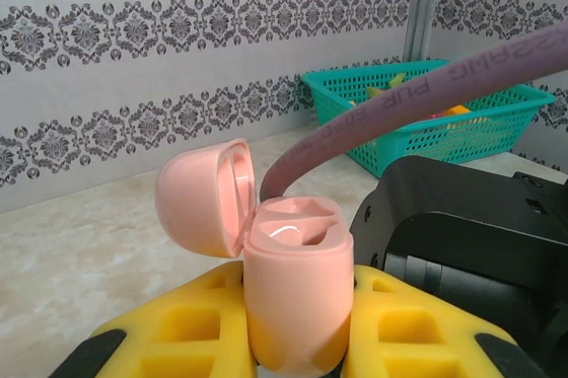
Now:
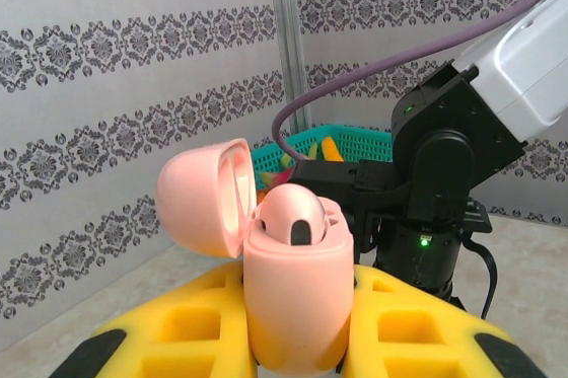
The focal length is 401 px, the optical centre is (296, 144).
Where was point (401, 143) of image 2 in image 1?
moved
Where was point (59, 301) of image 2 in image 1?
[168, 153]
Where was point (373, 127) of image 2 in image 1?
hidden
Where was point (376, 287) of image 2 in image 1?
on the gripper
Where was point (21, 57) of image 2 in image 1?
out of view
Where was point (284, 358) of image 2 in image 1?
on the gripper
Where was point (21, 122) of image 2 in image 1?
out of view
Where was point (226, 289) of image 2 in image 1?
on the gripper
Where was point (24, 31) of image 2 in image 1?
out of view
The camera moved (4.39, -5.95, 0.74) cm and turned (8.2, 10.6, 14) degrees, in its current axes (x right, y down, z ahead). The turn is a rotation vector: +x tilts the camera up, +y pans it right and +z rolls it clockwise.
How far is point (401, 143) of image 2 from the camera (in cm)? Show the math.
Same point in image 1: it moved, so can't triangulate
Depth by eye ≈ 23.7 cm
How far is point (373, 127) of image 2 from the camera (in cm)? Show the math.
Same point in image 1: hidden, so can't triangulate
Depth by eye ≈ 82.1 cm
